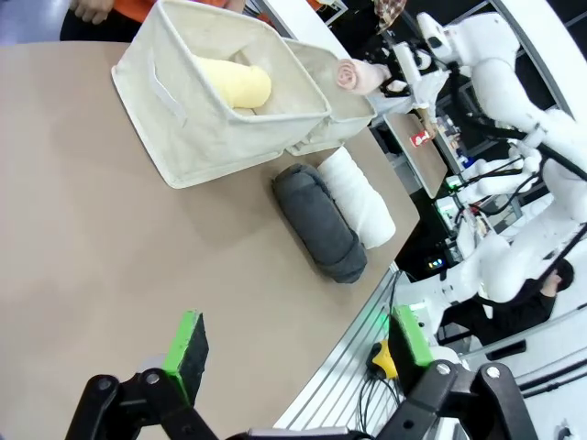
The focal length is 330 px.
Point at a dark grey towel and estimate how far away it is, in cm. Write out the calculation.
Position in the image: (300, 190)
Edge pixels: (287, 169), (354, 280)
Size in the image = sqrt((354 - 287)**2 + (280 - 169)**2) = 130 px
True size ~ 20.8 cm
Distance from the camera = focal length * true size / size in the image = 330 * 20.8 / 130 = 52.8 cm
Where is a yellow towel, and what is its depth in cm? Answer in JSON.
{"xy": [243, 84], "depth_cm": 51.4}
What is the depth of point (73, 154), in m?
0.314
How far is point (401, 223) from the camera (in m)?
0.940
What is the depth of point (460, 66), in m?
0.541
